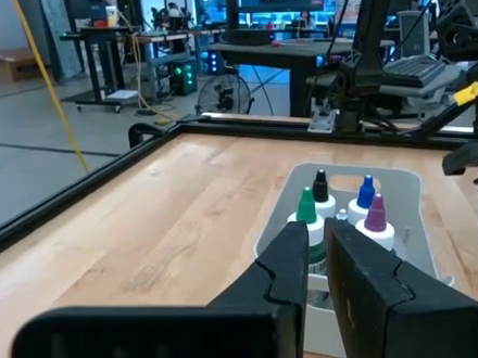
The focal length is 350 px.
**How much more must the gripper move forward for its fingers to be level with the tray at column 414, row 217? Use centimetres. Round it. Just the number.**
23

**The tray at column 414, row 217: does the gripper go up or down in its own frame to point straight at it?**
down

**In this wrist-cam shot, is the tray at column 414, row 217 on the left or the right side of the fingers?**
right

